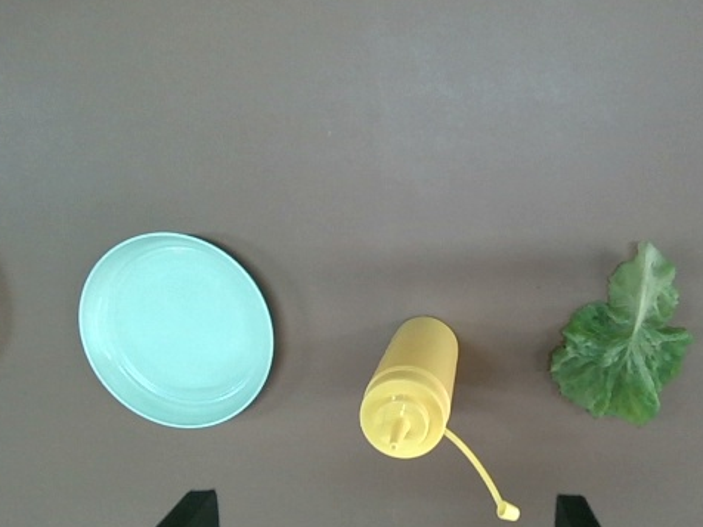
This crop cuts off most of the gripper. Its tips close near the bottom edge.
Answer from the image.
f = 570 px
Tell me how far the end effector's fingertips are from the leaf. Answer in centimetres.
Answer:
Close to 40.8 centimeters.
Tell me how far the end effector's fingertips are from the yellow squeeze bottle. Answer in centimetres.
Answer:
Close to 23.0 centimeters.
